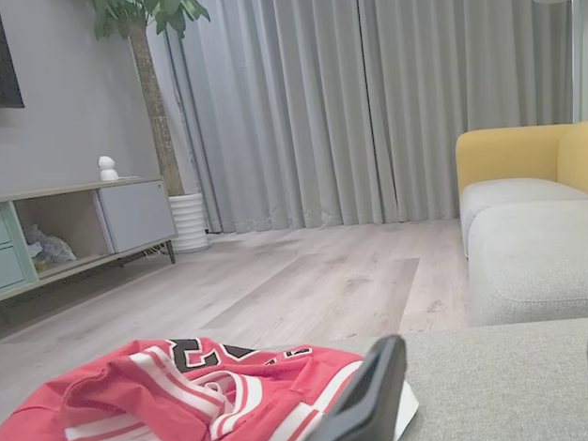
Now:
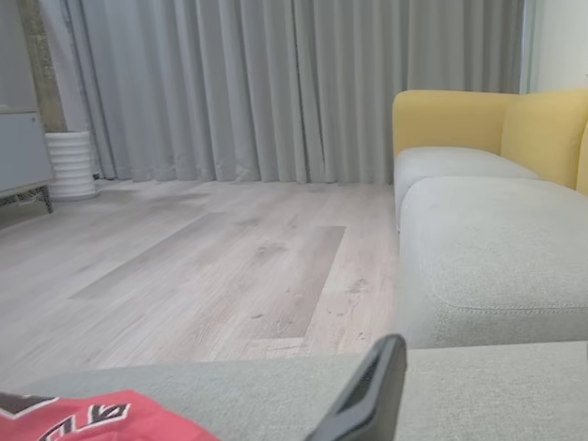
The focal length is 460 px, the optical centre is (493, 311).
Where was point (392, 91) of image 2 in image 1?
[454, 134]
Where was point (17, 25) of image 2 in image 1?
[142, 110]
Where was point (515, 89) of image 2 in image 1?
[568, 120]
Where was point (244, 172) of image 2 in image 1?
[329, 218]
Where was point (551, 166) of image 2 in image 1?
out of view
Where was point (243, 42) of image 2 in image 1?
[324, 105]
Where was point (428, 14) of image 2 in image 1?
[483, 61]
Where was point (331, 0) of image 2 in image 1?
[396, 60]
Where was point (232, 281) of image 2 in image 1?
[328, 308]
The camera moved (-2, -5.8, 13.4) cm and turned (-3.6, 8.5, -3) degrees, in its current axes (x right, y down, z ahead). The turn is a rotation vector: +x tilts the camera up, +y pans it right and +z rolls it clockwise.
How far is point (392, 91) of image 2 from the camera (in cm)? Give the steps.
In image 1: (454, 134)
Lens distortion: small
Corrected for the turn = (454, 134) rotated by (3.6, -8.5, 3) degrees = (393, 92)
Parallax in x = 393 - 392 = 1 px, too small to triangulate
Depth ≈ 331.7 cm
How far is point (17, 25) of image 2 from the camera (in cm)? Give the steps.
In image 1: (142, 110)
Lens distortion: too large to triangulate
Depth ≈ 232.5 cm
